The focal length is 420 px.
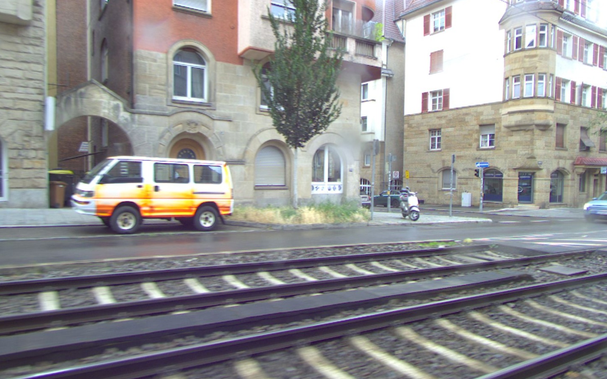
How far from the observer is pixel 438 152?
3658 cm

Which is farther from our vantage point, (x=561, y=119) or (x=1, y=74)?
(x=561, y=119)

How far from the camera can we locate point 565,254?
33.9 ft

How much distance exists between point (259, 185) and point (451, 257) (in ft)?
33.6

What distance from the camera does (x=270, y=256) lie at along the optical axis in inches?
316

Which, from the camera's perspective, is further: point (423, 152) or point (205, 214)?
point (423, 152)

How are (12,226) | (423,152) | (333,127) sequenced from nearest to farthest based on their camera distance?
(12,226) < (333,127) < (423,152)

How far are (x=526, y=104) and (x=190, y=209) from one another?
2732 centimetres

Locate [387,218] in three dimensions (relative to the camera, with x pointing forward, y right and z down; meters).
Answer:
(16.08, 3.15, 1.04)

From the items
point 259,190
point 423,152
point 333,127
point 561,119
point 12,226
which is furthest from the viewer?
point 423,152

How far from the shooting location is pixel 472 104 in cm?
3380

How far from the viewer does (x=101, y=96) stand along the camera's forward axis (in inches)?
552

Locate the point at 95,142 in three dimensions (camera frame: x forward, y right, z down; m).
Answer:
(22.09, -11.48, -2.49)

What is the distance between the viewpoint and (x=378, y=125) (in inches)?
1659

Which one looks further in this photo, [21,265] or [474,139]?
[474,139]

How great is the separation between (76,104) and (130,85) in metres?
2.12

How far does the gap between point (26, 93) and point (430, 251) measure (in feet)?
42.2

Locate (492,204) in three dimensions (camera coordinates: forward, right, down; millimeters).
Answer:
(31952, 13850, 1053)

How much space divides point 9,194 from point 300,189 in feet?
37.1

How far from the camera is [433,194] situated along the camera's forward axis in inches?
1454

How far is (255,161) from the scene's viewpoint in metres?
18.3

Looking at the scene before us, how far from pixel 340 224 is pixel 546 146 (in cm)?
2426

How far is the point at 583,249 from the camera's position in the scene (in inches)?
434
